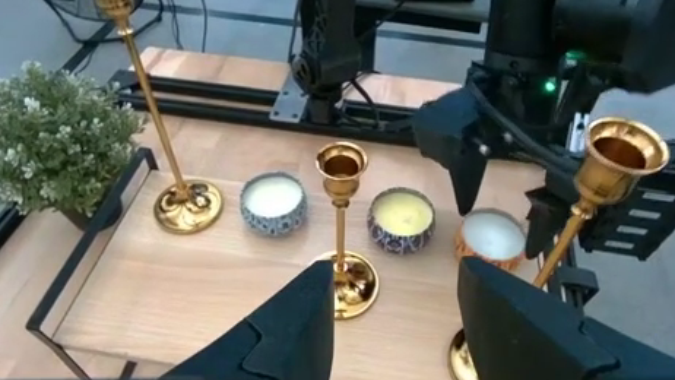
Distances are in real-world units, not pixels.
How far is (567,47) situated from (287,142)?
1.704 feet

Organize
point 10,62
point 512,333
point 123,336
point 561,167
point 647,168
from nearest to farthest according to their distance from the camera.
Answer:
1. point 512,333
2. point 647,168
3. point 561,167
4. point 123,336
5. point 10,62

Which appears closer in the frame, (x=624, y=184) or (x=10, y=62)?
(x=624, y=184)

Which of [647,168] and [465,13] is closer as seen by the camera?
[647,168]

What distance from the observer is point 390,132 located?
74.1 cm

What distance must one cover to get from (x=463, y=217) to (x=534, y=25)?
21.6cm

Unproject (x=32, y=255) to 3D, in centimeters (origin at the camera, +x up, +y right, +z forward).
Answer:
(-8.5, -39.9, 62.4)

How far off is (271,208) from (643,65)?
0.309m

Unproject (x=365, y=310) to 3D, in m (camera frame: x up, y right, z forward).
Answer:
(-0.103, 0.025, 0.403)

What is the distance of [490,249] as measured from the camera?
40.1cm

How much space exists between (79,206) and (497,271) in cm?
53.7

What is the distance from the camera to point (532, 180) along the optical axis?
0.700 metres

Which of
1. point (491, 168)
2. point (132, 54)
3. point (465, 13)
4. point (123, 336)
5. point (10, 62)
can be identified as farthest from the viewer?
point (10, 62)

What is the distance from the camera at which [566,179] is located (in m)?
0.292

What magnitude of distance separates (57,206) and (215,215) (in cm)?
20.6

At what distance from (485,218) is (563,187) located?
0.424 feet

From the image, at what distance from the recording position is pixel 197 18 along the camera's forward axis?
2758 mm

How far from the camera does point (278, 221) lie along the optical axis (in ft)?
1.416

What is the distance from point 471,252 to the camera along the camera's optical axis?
40.3cm

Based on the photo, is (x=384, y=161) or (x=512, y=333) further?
(x=384, y=161)

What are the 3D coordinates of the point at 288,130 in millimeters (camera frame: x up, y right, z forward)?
(96, -79, 770)

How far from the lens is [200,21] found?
273.7 centimetres

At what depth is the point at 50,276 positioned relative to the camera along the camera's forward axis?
23.70 inches
